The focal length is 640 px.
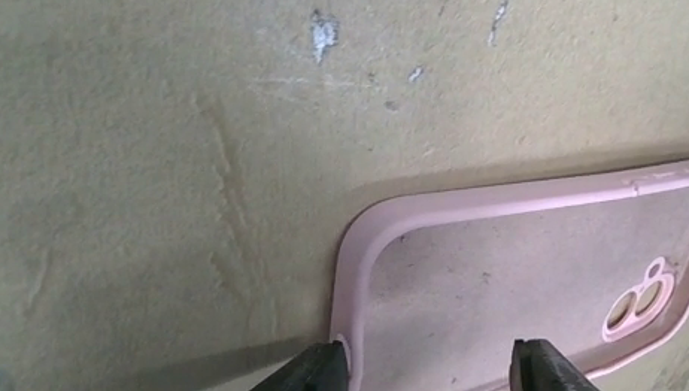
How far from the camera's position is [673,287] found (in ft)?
0.748

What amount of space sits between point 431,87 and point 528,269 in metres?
0.070

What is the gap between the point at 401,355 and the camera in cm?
17.0

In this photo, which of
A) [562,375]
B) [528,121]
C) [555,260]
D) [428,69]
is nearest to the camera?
[562,375]

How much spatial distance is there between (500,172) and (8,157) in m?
0.102

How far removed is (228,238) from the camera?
13.1 centimetres

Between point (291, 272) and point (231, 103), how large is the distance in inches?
1.60

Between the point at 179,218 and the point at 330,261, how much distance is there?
36mm

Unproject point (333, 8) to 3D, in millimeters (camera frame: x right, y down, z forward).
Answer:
(-1, -33, 119)

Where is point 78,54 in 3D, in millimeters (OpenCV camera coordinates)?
(-38, -21, 105)

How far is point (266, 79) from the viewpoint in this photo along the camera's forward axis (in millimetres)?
120

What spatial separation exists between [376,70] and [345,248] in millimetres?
40

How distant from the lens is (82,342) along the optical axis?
127 mm

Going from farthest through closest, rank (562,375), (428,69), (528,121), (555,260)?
1. (555,260)
2. (528,121)
3. (428,69)
4. (562,375)

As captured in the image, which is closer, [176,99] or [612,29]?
[176,99]

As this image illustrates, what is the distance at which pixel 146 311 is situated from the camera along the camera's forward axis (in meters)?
0.130

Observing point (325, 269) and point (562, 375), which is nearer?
point (562, 375)

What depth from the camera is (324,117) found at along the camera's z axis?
12.9 centimetres

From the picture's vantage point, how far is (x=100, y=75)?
108mm

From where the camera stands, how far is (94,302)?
0.125m

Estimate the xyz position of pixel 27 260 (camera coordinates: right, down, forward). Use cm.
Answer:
(-5.1, 1.1, 11.6)

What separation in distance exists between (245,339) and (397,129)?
0.186ft

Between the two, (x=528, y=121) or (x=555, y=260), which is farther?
(x=555, y=260)
